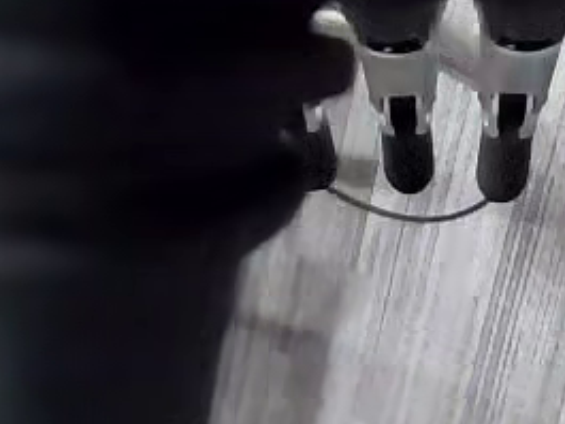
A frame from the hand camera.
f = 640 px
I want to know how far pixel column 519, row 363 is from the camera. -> 56.5 centimetres
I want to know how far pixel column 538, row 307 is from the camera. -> 56.3 centimetres
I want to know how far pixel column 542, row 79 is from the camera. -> 14.9 centimetres
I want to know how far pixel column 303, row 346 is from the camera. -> 70.4 centimetres
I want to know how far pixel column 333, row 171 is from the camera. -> 71.1 centimetres
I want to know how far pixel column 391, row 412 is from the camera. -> 63.2 centimetres
